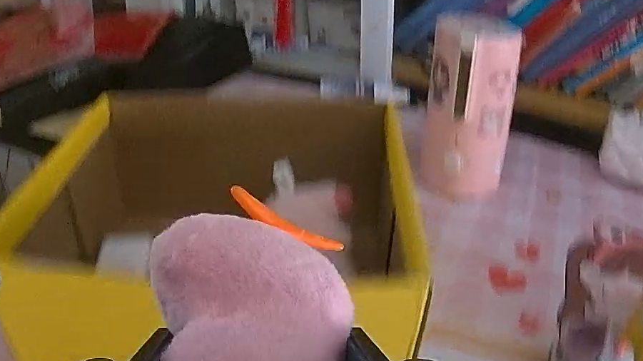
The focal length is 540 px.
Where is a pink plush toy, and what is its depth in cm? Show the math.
Pixel: (250, 346)
Endpoints: (164, 353), (345, 343)
Size in pixels = sqrt((345 - 164)^2 + (353 - 343)^2) = 181 px
Real size: about 4.2 cm
Depth = focal length * real size / size in pixels = 540 * 4.2 / 181 = 12.5 cm
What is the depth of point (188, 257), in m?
0.129
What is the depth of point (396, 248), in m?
0.304
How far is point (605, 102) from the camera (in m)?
0.592
